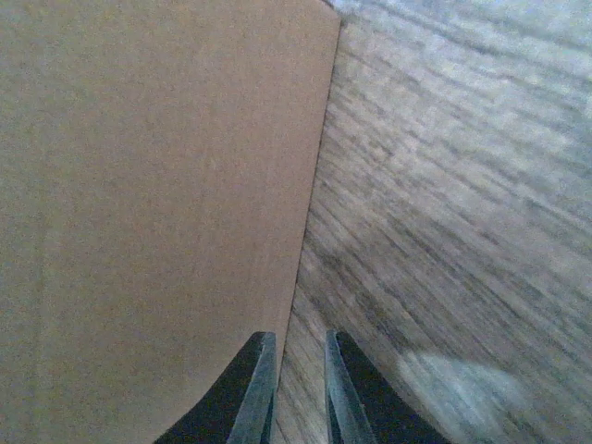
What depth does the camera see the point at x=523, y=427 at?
The distance between the lens and the point at x=523, y=427 is 2.7 in.

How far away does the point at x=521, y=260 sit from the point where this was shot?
The z-distance from the camera to the point at x=521, y=260 is 2.7 in.

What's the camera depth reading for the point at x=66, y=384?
The camera is separated from the point at x=66, y=384 by 2.6 in.

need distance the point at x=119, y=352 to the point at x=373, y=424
The point at x=119, y=352 and the point at x=373, y=424 are 2.1 in apart.

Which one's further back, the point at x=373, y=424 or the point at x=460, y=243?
Of the point at x=373, y=424 and the point at x=460, y=243, the more distant from the viewpoint is the point at x=460, y=243.

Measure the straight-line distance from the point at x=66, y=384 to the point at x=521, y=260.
The segment joining the point at x=66, y=384 and the point at x=521, y=260 has a length of 3.5 in.

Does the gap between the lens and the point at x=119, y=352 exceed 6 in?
No.

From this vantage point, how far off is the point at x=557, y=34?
The distance between the lens and the point at x=557, y=34 is 2.6 in.

